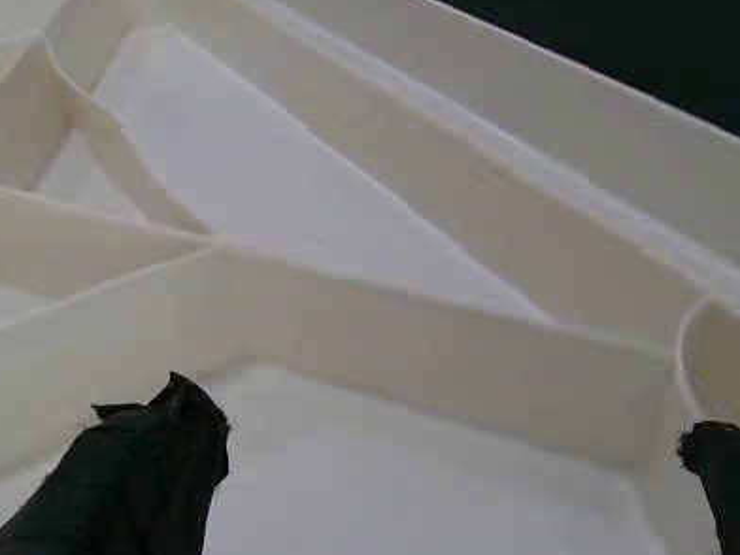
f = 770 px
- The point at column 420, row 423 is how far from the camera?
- 16.1 cm
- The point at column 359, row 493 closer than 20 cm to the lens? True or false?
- True
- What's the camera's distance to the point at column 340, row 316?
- 16.9 cm
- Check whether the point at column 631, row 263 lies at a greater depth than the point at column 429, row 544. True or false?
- True
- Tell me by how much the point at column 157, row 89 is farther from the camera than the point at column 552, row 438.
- 14.0 cm
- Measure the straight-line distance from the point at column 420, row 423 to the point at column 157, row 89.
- 18.6 cm
